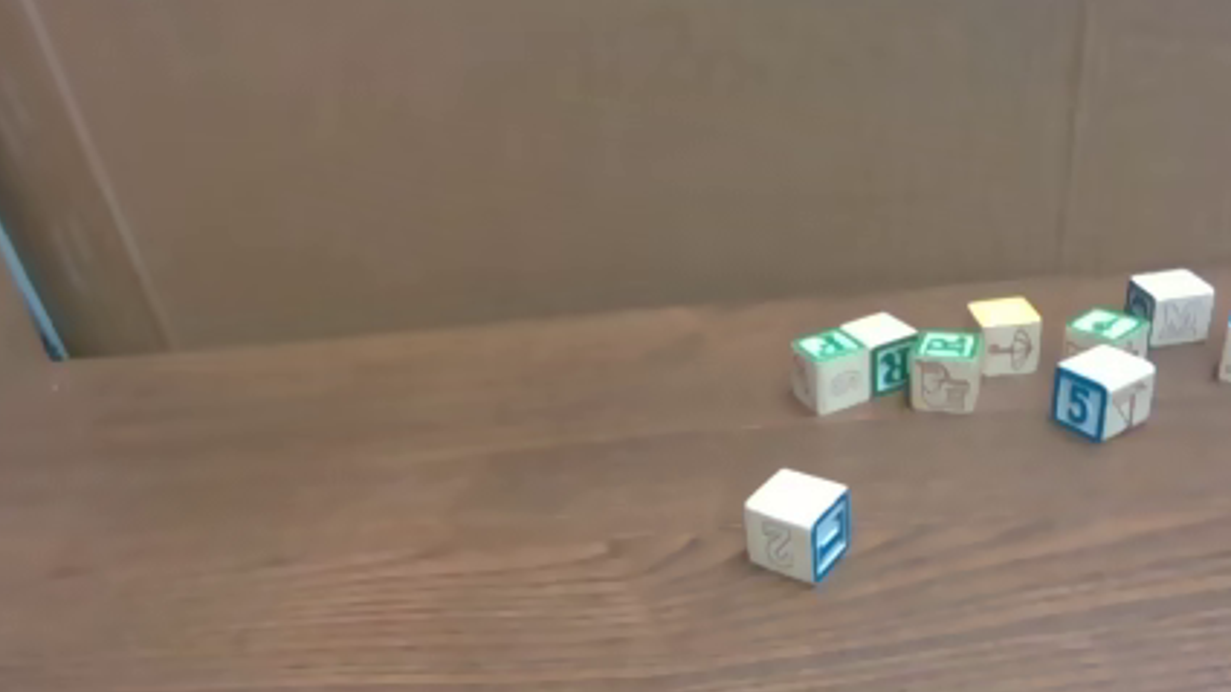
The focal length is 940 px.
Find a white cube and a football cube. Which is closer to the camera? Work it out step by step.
White cube: pixel (800, 519), depth ≈ 35.3 cm
Football cube: pixel (1102, 377), depth ≈ 41.1 cm
Compare the depths: 35.3 < 41.1
Closer: white cube
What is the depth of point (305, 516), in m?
0.46
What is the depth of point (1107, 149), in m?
0.55
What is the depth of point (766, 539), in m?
0.37
